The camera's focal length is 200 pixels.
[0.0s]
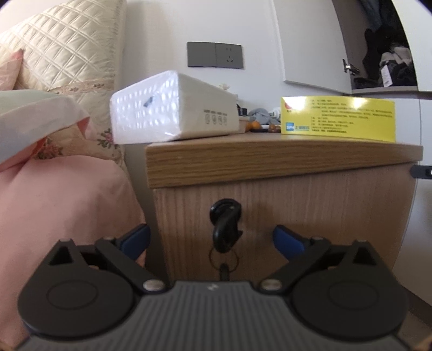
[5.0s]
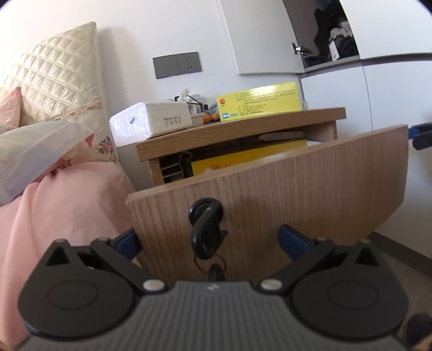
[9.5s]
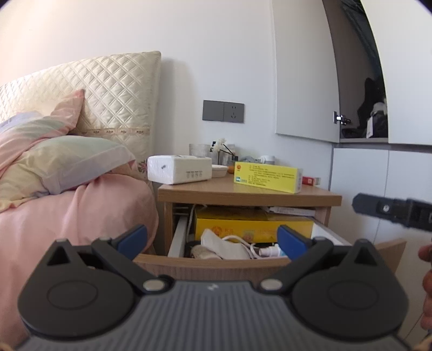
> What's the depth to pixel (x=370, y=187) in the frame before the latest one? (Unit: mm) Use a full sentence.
The distance between the lens and pixel (x=370, y=187) in the frame before the latest one is 178 millimetres.
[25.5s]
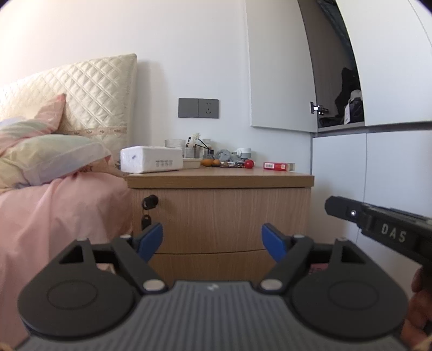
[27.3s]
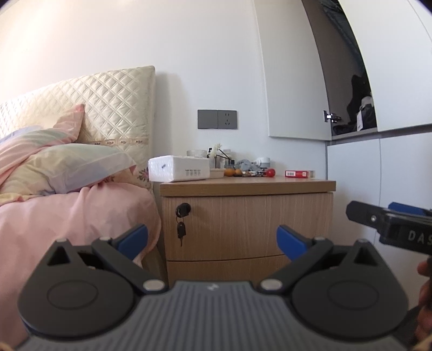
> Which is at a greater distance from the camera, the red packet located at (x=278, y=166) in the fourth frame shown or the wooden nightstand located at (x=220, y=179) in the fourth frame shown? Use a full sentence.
Between the red packet located at (x=278, y=166) in the fourth frame shown and the wooden nightstand located at (x=220, y=179) in the fourth frame shown, the object deeper in the scene is the red packet.
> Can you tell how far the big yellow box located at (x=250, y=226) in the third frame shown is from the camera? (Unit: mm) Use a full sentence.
From the lens, the big yellow box located at (x=250, y=226) in the third frame shown is about 397 millimetres away.
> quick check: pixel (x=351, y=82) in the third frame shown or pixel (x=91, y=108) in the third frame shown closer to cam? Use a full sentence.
Of pixel (x=91, y=108) in the third frame shown and pixel (x=351, y=82) in the third frame shown, the one nearer the lens is pixel (x=91, y=108) in the third frame shown.
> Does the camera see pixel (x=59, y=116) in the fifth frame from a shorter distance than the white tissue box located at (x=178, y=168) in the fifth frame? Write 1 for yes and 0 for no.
0
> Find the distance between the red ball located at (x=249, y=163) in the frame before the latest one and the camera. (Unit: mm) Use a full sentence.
Relative to the camera, the red ball located at (x=249, y=163) in the frame before the latest one sits at a depth of 639 millimetres.
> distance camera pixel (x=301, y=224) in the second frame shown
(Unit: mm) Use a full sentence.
Measured from the camera, pixel (x=301, y=224) in the second frame shown is 149 millimetres away.
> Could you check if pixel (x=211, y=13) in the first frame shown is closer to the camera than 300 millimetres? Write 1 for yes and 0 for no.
0
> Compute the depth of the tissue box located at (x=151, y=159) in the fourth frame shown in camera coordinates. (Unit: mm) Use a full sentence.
The camera sees the tissue box located at (x=151, y=159) in the fourth frame shown at a depth of 424 millimetres.
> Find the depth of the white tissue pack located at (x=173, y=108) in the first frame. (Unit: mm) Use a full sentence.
Relative to the camera, the white tissue pack located at (x=173, y=108) in the first frame sits at a depth of 145 millimetres.
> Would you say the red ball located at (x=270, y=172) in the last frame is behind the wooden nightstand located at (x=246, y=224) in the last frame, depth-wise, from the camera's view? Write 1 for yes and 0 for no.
1
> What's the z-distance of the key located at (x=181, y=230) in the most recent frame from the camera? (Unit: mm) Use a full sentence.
The depth at the key located at (x=181, y=230) in the most recent frame is 380 millimetres.
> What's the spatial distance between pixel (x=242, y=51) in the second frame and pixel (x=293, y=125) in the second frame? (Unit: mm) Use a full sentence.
Taking depth into account, pixel (x=242, y=51) in the second frame and pixel (x=293, y=125) in the second frame are 566 millimetres apart.
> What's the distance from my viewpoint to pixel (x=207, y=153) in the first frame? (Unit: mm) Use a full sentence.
Measured from the camera, pixel (x=207, y=153) in the first frame is 118 millimetres away.
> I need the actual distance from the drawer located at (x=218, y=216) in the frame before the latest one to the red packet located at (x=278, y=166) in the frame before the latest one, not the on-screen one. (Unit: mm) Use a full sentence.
As the crow flies, the drawer located at (x=218, y=216) in the frame before the latest one to the red packet located at (x=278, y=166) in the frame before the latest one is 264 millimetres.
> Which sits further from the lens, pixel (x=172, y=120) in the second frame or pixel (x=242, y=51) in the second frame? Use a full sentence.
Checking pixel (x=242, y=51) in the second frame against pixel (x=172, y=120) in the second frame, the farther from the camera turns out to be pixel (x=242, y=51) in the second frame.
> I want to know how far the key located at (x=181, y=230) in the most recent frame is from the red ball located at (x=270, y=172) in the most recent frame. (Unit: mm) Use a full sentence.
The Euclidean distance from the key located at (x=181, y=230) in the most recent frame to the red ball located at (x=270, y=172) in the most recent frame measures 389 millimetres.
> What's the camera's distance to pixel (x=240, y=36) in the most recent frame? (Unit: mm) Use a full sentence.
The camera is separated from pixel (x=240, y=36) in the most recent frame by 828 millimetres.
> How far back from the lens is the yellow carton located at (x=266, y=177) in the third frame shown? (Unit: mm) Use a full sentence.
Relative to the camera, the yellow carton located at (x=266, y=177) in the third frame shown sits at a depth of 430 millimetres.
